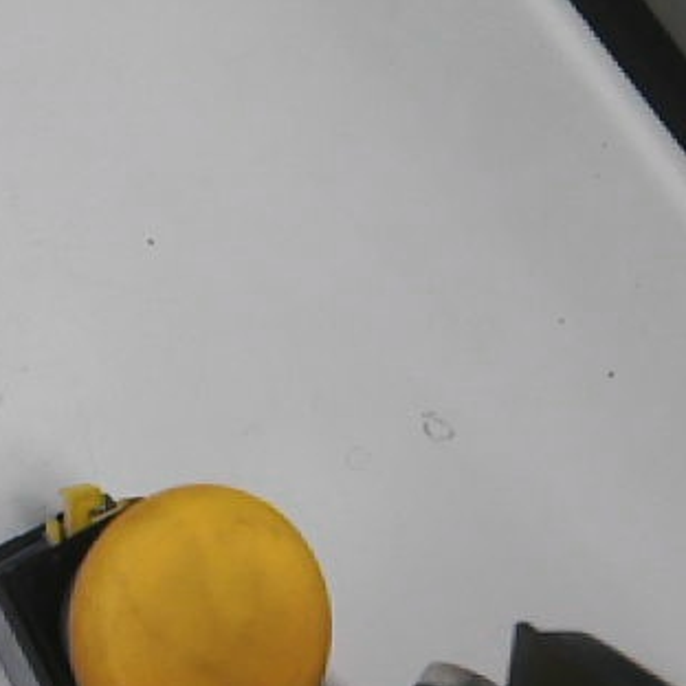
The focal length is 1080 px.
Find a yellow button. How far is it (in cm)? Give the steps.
Location: (198, 605)
Edge pixels: (69, 628), (330, 628)
Apparent size = 330 - 69 = 261 px
Actual size ≈ 3.7 cm
Distance = focal length · actual size / apparent size = 1080 · 3.7 / 261 = 15.3 cm
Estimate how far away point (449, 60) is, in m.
0.27
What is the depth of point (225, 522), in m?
0.15
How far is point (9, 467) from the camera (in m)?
0.21
